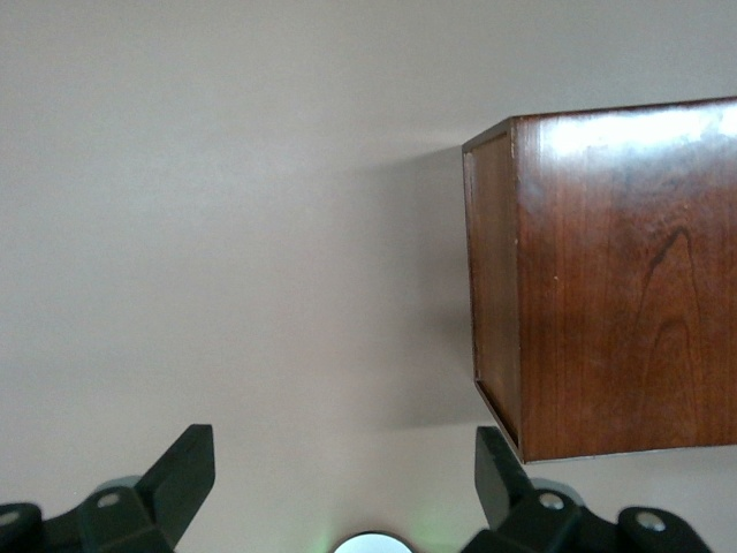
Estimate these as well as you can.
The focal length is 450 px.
depth of the spot at (610, 530)
A rough figure will do. Spell it out.
Ten centimetres
Need depth of the spot at (598, 112) from the camera. A rough figure will do. Spell it out.
Forty centimetres
Depth of the spot at (668, 474) from the viewer? A rough figure will do. Spell it out.
Sixty-nine centimetres
What's the distance to the spot at (46, 322) from the camera position? A rough figure will do. Spell it out.
Sixty-four centimetres
How far away from the viewer does the spot at (28, 388) sit? A rough figure will do. Spell it out.
Sixty-five centimetres
